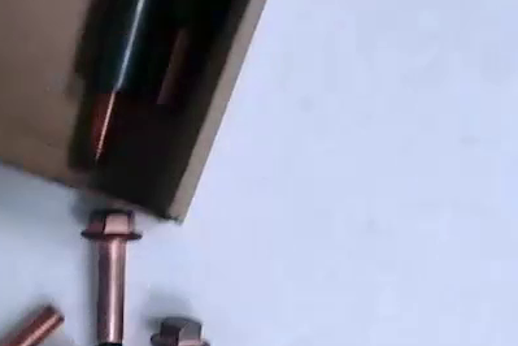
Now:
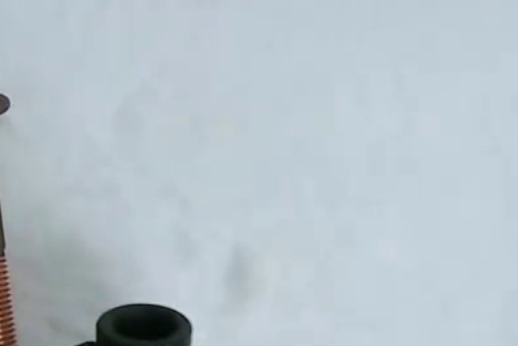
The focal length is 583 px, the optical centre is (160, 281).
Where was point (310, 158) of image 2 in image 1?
out of view
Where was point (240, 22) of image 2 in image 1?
[387, 306]
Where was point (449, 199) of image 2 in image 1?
out of view
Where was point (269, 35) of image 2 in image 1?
[407, 320]
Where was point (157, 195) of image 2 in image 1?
out of view
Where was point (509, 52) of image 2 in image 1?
out of view
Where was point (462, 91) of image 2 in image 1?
out of view
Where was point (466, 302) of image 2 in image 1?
out of view
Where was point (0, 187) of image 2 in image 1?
out of view
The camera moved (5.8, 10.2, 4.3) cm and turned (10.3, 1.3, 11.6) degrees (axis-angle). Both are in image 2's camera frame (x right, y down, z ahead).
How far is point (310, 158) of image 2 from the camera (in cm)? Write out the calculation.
In image 1: out of view, so can't triangulate
Depth ≈ 16.2 cm
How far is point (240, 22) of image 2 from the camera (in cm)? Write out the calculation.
In image 1: (387, 306)
Lens distortion: small
With the camera's turn undone = (387, 306) rotated by (-10.3, -1.3, -11.6) degrees = (387, 366)
Disparity in y = 366 - 22 = 344 px
Pixels from centre = 366 - 281 = 85 px
Depth = (focal length · move down - pixels from centre · move ahead) / disparity = (583 · 10.2 - 85 · 4.3) / 344 = (5946.6 - 365.5) / 344 = 5581.1 / 344 = 16.2 cm
